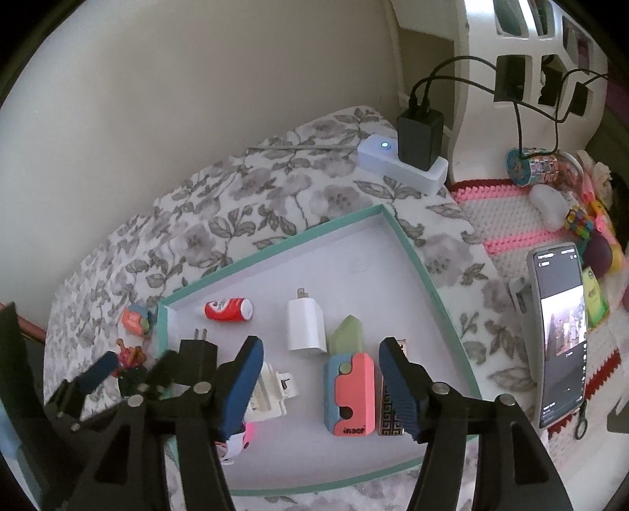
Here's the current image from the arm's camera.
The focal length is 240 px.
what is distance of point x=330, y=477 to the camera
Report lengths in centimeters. 16.1 cm, roughly.
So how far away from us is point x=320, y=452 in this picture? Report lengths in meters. Close to 0.173 m.
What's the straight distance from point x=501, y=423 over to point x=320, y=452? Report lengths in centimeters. Around 17.7 cm, point to point.
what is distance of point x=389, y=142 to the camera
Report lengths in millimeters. About 271 mm from the camera.
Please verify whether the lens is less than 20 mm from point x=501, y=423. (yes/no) no
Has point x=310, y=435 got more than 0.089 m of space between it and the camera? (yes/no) yes
